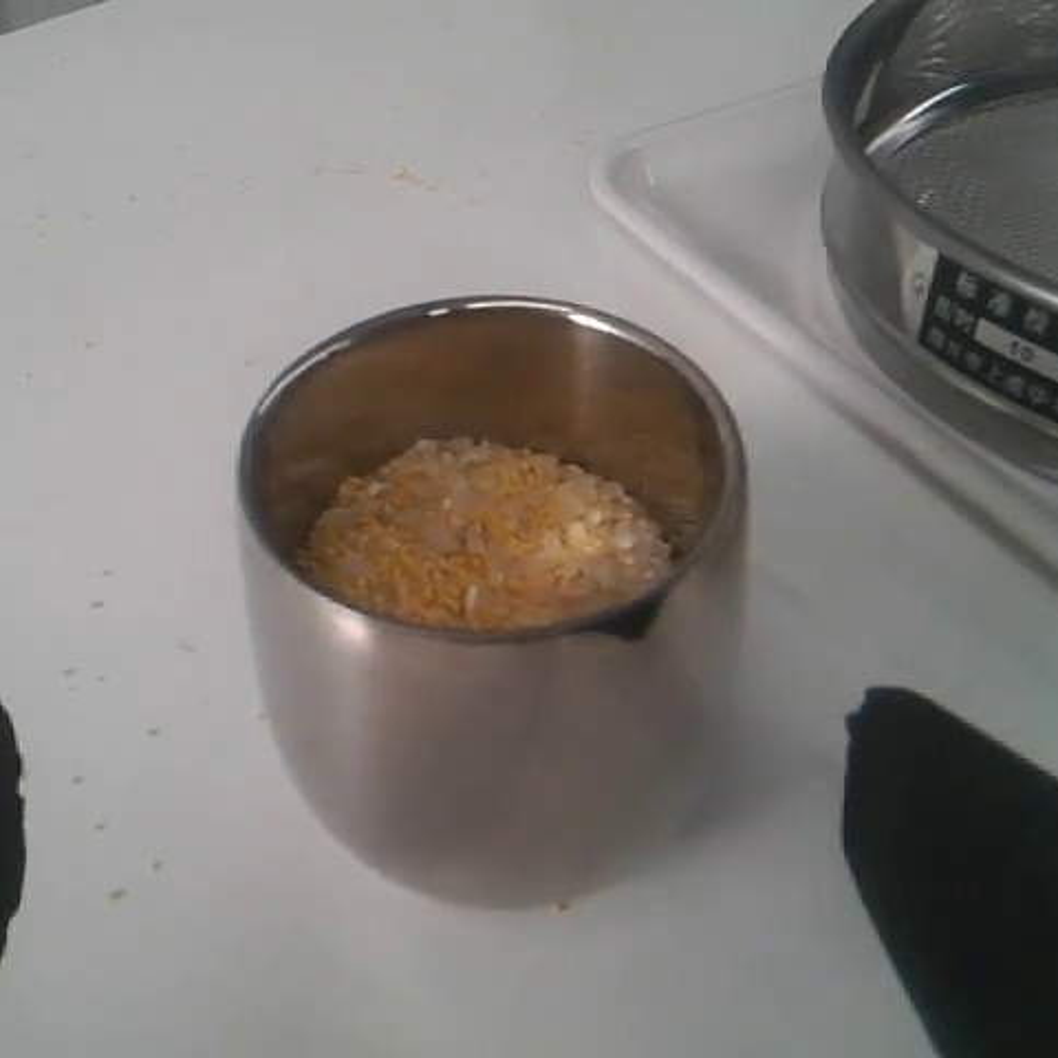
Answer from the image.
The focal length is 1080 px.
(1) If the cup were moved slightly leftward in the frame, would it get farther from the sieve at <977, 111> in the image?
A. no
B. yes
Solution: B.
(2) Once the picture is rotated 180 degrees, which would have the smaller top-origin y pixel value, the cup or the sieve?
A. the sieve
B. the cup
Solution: B.
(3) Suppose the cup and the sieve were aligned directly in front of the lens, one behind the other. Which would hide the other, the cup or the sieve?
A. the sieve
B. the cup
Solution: B.
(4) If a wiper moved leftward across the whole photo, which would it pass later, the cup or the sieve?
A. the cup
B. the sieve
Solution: A.
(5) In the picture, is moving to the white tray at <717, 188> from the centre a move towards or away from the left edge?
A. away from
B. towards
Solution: A.
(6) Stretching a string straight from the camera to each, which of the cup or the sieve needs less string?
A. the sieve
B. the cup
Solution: B.
